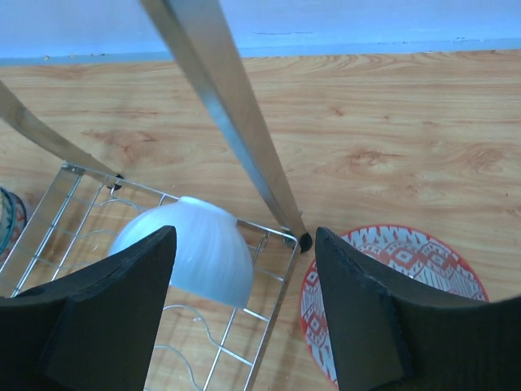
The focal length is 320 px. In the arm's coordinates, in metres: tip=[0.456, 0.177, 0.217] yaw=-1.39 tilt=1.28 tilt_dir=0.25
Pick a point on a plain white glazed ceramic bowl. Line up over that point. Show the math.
Plain white glazed ceramic bowl: pixel (212, 269)
Spot straight below the gripper: (289, 279)
Error right in the picture ≈ -0.040 m
Error up in the picture ≈ -0.004 m
Picture right, in the arm's axes = (cos(yaw), sin(yaw)) = (cos(-1.39), sin(-1.39)) = (0.180, -0.984)
Picture up, in the arm's axes = (-sin(yaw), cos(yaw)) = (0.984, 0.180)
Move = error right · picture right + error up · picture up = -0.040 · (0.180, -0.984) + (-0.004) · (0.984, 0.180) = (-0.011, 0.039) m
Target = tip + move = (0.456, 0.177) + (-0.011, 0.039) = (0.445, 0.216) m
Length of the move = √((-0.011)² + 0.039²) = 0.041 m
Lined up before the move (within 0.02 m)? 0.041 ≥ 0.02, so no
